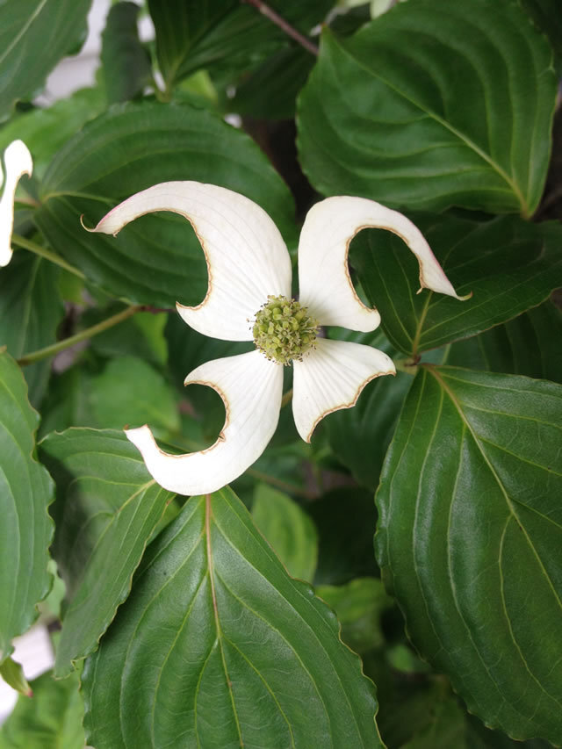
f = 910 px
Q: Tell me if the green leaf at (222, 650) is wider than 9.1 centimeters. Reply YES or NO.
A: NO
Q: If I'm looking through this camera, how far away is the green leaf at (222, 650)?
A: around 14 centimeters
